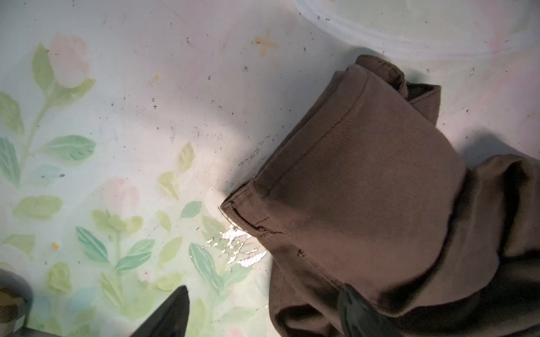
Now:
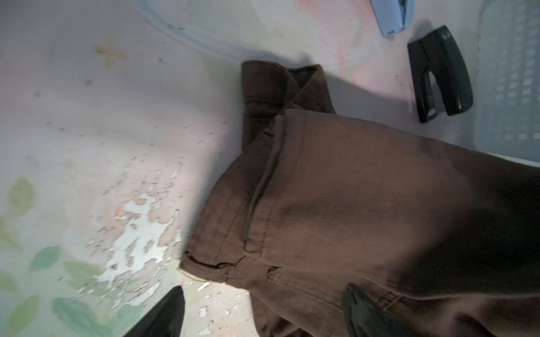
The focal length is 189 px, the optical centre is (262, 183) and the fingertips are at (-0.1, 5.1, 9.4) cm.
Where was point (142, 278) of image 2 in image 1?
[253, 244]
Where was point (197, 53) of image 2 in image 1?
[338, 42]
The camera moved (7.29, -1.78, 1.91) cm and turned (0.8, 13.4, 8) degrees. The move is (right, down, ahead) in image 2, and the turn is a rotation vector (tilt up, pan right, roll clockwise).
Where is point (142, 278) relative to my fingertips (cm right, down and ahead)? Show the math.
Match in image 1: (253, 244)
Lens distortion: small
With the camera's turn undone = (253, 244) rotated by (-0.8, -13.4, -8) degrees = (217, 253)
Disparity in x = 217 − 142 = 75 px
Pixels from centre = 217 − 262 = -45 px
Depth = (focal length × move right − pixels from centre × move ahead) ÷ disparity = (189 × 7.29 − (-45) × 1.91) ÷ 75 = (1377.81 − (-85.95)) ÷ 75 = 1463.76 ÷ 75 = 19.5 cm
Right of the camera ≈ -12.4 cm
Down from the camera ≈ 9.2 cm
Offset = (right, down, depth) − fingertips = (-12.4, 9.2, 19.5) − (-0.1, 5.1, 9.4) = (-12.3, 4.1, 10.1) cm
Between the fingers? no
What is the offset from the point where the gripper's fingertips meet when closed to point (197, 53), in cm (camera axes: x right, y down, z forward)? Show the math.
Match in image 1: (338, 42)
Lens distortion: small
With the camera's turn undone = (338, 42) rotated by (-0.8, -13.4, -8) degrees = (271, 47)
Disparity in x = 271 − 197 = 74 px
Pixels from centre = 271 − 262 = 9 px
Depth = (focal length × move right − pixels from centre × move ahead) ÷ disparity = (189 × 7.29 − 9 × 1.91) ÷ 74 = (1377.81 − 17.19) ÷ 74 = 1360.62 ÷ 74 = 18.4 cm
Right of the camera ≈ -6.3 cm
Down from the camera ≈ -11.9 cm
Offset = (right, down, depth) − fingertips = (-6.3, -11.9, 18.4) − (-0.1, 5.1, 9.4) = (-6.2, -17.0, 9.0) cm
Between the fingers? no
